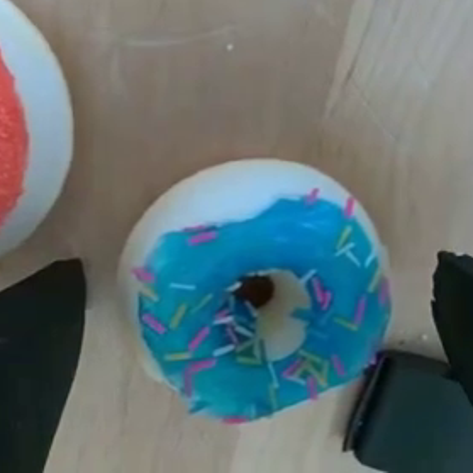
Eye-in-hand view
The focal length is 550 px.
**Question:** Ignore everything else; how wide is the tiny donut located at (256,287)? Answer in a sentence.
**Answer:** A grasp on the tiny donut located at (256,287) requires a jaw opening of about 5 cm.

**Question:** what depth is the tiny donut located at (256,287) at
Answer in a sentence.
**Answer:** The range from the camera to the tiny donut located at (256,287) is 10 cm.

